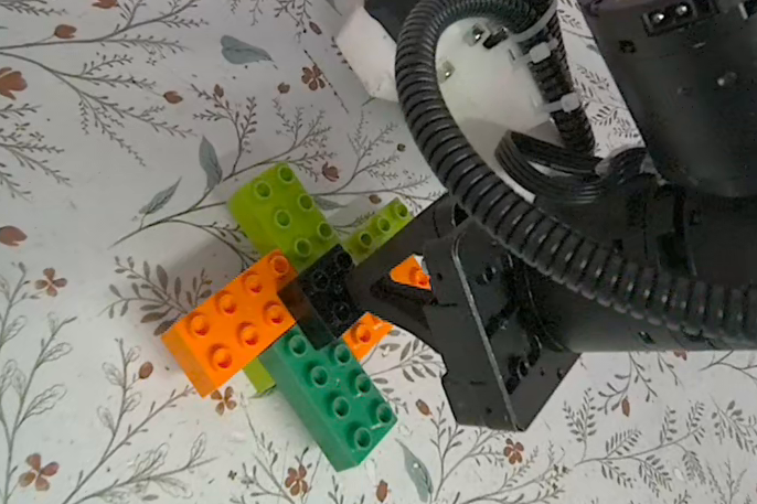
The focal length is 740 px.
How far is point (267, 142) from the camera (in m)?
0.417
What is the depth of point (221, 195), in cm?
38.8
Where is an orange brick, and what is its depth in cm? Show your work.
Pixel: (222, 335)
Edge pixels: (182, 367), (279, 294)
Apparent span = √((279 - 182)² + (367 - 294)²) = 121 px
True span ≈ 5.2 cm
Depth = focal length · true span / apparent span = 740 · 5.2 / 121 = 31.8 cm
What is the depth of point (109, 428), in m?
0.318
